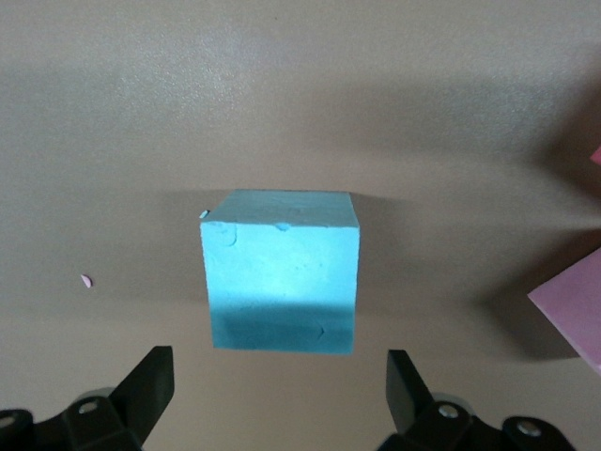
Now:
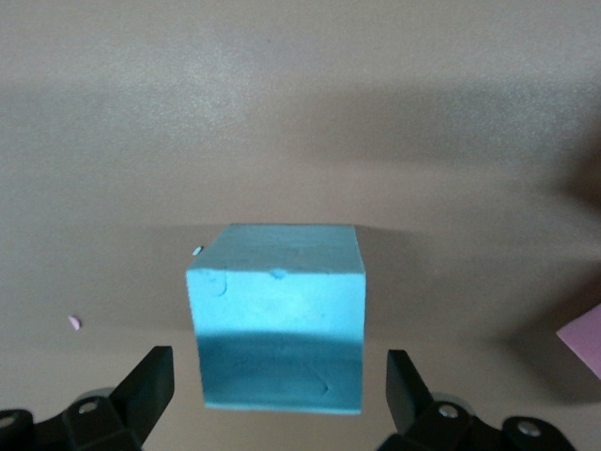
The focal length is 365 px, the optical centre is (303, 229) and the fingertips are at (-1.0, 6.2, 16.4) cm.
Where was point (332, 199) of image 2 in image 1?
[330, 169]
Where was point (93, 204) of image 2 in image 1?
[106, 168]
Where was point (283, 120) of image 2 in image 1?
[286, 94]
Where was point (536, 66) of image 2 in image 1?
[518, 49]
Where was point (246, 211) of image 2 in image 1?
[250, 178]
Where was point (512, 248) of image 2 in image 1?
[491, 216]
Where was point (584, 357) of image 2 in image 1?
[549, 314]
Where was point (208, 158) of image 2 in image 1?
[216, 127]
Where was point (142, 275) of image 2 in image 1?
[151, 237]
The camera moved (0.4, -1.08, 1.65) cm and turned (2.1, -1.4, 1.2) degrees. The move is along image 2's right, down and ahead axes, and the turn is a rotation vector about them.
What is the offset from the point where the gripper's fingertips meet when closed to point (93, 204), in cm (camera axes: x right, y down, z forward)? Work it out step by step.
In image 1: (106, 168)
Lens distortion: small
Without the rotation = (106, 168) rotated by (-2.1, 1.4, -1.2) degrees = (117, 186)
Parallax in x = 117 - 93 = 24 px
Pixels from centre = 117 - 303 = -186 px
Depth = (focal length × move right - pixels from centre × move ahead) / parallax = (365 × 0.4 - (-186) × 1.65) / 24 = (146 - (-306.9)) / 24 = 452.9 / 24 = 18.9 cm
Right of the camera = (x - centre x) × depth / focal length = (93 - 303) × 18.9 / 365 = -10.9 cm
Down from the camera = (y - centre y) × depth / focal length = (204 - 229) × 18.9 / 365 = -1.3 cm
Offset = (right, down, depth) - fingertips = (-10.9, -1.3, 18.9) - (-1.0, 6.2, 16.4) = (-9.9, -7.5, 2.5) cm
Between the fingers? no
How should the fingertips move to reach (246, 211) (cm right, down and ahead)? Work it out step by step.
In image 1: (250, 178)
Lens distortion: small
Without the rotation = (250, 178) rotated by (-2.1, 1.4, -1.2) degrees = (258, 193)
Parallax in y = 193 - 211 = -18 px
Pixels from centre = 193 - 229 = -36 px
Depth = (focal length × move down - pixels from centre × move ahead) / parallax = (365 × (-1.08) - (-36) × 1.65) / (-18) = (-394.2 - (-59.4)) / (-18) = -334.8 / (-18) = 18.6 cm
Right of the camera = (x - centre x) × depth / focal length = (246 - 303) × 18.6 / 365 = -2.9 cm
Down from the camera = (y - centre y) × depth / focal length = (211 - 229) × 18.6 / 365 = -0.9 cm
Offset = (right, down, depth) - fingertips = (-2.9, -0.9, 18.6) - (-1.0, 6.2, 16.4) = (-1.9, -7.1, 2.2) cm
Between the fingers? no
